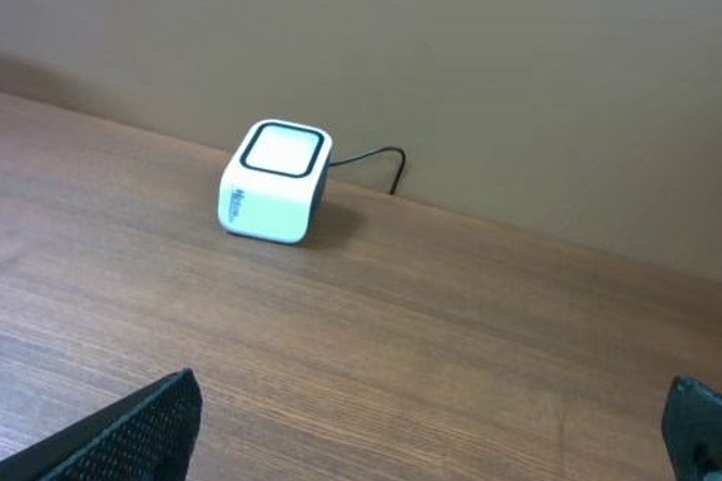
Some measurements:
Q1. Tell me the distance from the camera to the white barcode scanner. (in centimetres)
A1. Roughly 47.2 centimetres.

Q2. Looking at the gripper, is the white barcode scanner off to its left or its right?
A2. Left.

